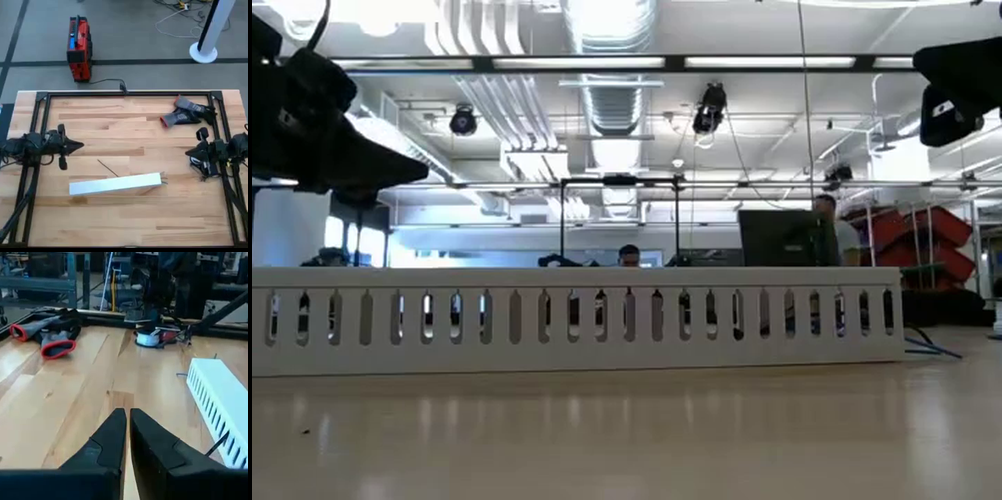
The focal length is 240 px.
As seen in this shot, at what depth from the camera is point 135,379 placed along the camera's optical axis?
0.429 m

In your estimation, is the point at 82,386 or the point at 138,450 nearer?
the point at 138,450

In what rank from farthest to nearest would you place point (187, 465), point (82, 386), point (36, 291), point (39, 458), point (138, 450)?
point (36, 291), point (82, 386), point (39, 458), point (138, 450), point (187, 465)

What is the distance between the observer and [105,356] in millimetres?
497

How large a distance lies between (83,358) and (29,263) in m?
2.486

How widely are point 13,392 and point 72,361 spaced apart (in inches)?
5.38

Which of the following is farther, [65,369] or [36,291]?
[36,291]

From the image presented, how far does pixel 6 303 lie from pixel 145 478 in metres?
2.793

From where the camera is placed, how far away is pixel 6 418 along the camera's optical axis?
320 millimetres

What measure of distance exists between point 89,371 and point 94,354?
7.5 cm

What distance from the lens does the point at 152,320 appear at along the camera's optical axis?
2.246 feet

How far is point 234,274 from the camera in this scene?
1185mm

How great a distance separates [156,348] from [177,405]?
0.217m

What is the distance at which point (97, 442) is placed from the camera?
0.072 metres

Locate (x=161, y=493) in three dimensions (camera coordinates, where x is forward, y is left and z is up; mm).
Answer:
(64, -10, -31)

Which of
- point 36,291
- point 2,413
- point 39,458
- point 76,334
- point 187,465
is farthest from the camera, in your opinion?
point 36,291

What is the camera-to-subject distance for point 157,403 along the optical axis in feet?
1.229

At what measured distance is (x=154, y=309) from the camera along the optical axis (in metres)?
0.700

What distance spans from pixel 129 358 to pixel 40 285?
219.6 centimetres

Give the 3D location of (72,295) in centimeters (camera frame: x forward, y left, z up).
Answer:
(238.4, 51.5, 81.0)

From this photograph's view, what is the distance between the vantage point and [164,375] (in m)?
0.451

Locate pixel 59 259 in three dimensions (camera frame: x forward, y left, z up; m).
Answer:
(2.461, 0.674, 1.216)

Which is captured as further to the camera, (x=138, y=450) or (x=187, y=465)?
(x=138, y=450)
